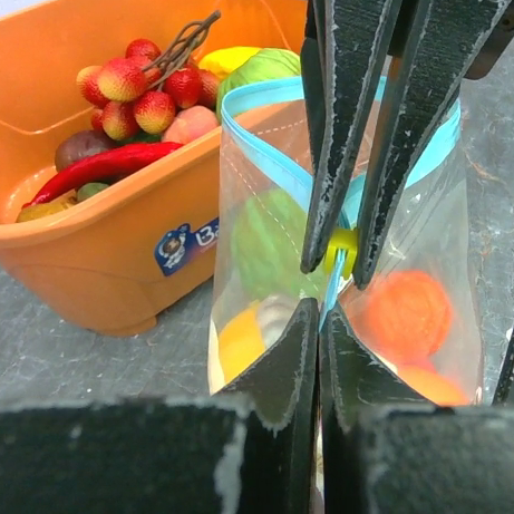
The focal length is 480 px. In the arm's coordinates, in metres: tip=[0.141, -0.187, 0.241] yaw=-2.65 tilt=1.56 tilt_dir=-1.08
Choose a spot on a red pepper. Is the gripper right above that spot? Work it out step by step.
Red pepper: at (118, 162)
Going straight down, the gripper lands at: (318, 308)
Offset right in the image ≈ -0.192 m
Offset up in the image ≈ 0.254 m
Image right, in the arm's axes = (cos(yaw), sin(yaw)) = (cos(-2.65), sin(-2.65)) = (-0.882, -0.472)
Image up, in the arm's axes = (-sin(yaw), cos(yaw)) = (0.472, -0.882)
Move = offset right · image right + offset up · image up = -0.192 · (-0.882, -0.472) + 0.254 · (0.472, -0.882) = (0.289, -0.133) m
Goal = tip + move = (0.141, -0.187) + (0.289, -0.133) = (0.430, -0.320) m
Distance to move = √(0.289² + (-0.133)²) = 0.318 m
Lined up (within 0.02 m)? 0.318 ≥ 0.02, so no
